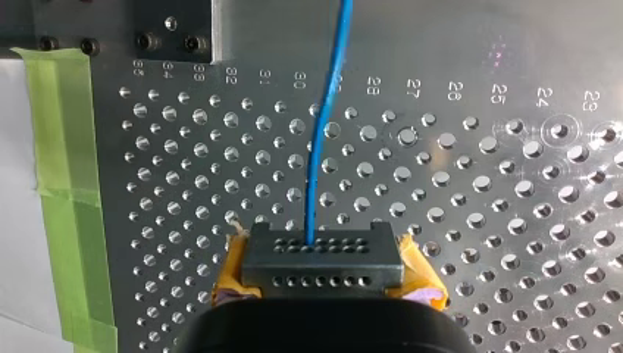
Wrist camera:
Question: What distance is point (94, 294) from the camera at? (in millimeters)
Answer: roughly 323 millimeters

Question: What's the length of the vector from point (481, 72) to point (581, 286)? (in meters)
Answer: roughly 0.121 meters

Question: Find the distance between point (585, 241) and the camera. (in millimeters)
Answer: roughly 221 millimeters

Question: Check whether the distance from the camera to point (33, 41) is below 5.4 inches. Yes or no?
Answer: no

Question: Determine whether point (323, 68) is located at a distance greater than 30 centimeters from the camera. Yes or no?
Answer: no

